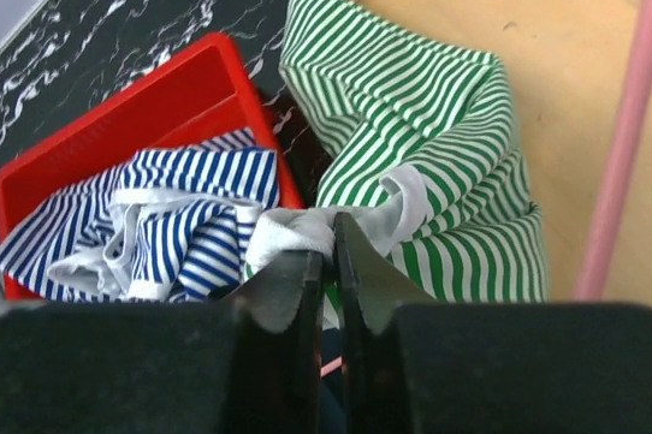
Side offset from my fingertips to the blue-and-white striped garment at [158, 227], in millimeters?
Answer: left by 126 mm
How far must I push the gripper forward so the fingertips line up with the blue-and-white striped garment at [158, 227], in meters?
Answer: 0.10 m
